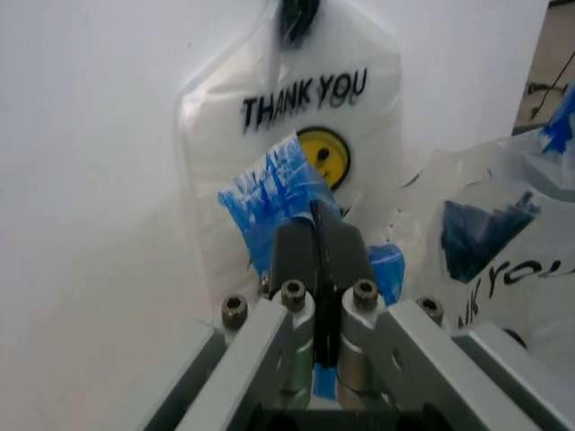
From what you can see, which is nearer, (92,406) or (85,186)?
(85,186)

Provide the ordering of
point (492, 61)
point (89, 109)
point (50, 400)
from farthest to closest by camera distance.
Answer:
point (492, 61) → point (50, 400) → point (89, 109)

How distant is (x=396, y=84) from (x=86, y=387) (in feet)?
1.756

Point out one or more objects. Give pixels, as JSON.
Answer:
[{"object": "tape", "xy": [269, 193]}]

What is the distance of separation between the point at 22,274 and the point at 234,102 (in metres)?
0.271

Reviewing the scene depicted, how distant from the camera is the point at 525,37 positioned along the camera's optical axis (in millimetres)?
533

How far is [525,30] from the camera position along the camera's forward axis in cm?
52.6

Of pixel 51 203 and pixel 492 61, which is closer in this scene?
pixel 51 203

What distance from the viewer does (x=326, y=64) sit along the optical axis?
363 millimetres

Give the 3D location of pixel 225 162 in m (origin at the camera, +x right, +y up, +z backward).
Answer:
(-0.070, 0.048, -0.340)

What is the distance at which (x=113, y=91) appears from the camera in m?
0.293

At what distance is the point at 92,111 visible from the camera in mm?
291

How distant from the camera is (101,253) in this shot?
34.4 cm

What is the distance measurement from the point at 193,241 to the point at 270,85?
0.178 metres

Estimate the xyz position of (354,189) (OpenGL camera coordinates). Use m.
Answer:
(0.103, 0.032, -0.445)

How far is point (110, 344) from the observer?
1.283ft

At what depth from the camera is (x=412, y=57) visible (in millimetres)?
438

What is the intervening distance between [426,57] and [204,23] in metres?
0.337
